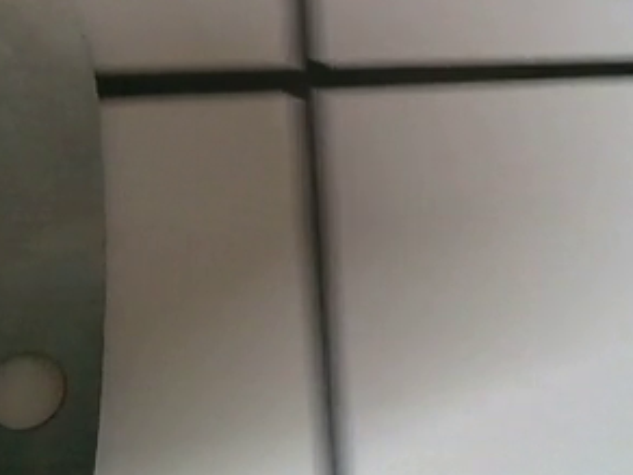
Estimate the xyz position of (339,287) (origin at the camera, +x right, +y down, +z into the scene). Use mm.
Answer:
(3, 7, 126)

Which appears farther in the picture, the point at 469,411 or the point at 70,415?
the point at 469,411

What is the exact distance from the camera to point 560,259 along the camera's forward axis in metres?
0.15

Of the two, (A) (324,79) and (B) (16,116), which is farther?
(A) (324,79)

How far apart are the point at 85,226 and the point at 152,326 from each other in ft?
0.05

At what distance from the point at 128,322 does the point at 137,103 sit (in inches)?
1.11

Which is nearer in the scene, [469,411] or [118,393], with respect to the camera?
[118,393]

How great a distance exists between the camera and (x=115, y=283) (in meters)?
0.11

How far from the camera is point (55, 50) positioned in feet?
0.34

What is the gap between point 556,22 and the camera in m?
0.14

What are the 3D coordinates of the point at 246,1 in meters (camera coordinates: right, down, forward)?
(-0.010, -0.033, 0.116)

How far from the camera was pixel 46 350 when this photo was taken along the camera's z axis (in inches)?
4.22

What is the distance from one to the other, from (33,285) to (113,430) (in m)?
0.02

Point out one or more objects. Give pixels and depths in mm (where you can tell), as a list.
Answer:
- keyring (3, 194)
- bare white tiled table (530, 324): 145 mm

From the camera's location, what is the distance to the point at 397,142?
13.0cm

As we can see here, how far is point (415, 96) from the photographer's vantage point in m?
0.13

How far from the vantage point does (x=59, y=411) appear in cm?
10.9
